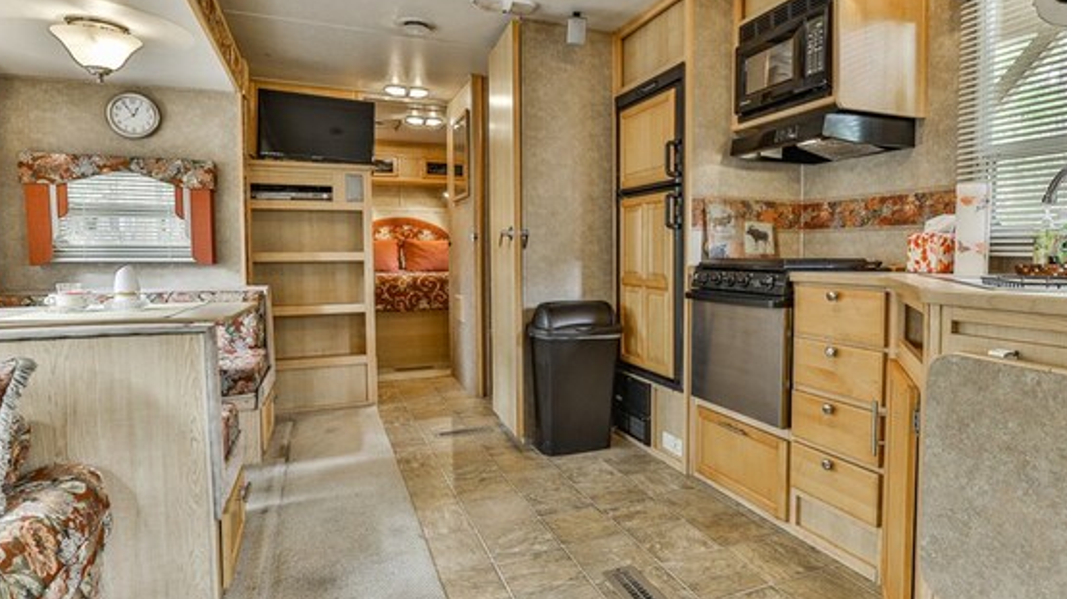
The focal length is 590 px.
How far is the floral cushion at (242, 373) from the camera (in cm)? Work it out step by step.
Endpoints: (219, 368), (271, 368)
Physical size ≈ 26.3 cm
Size in the image = 271 - 219 = 52 px
Depth = focal length · physical size / size in the image = 590 · 26.3 / 52 = 298.4 cm
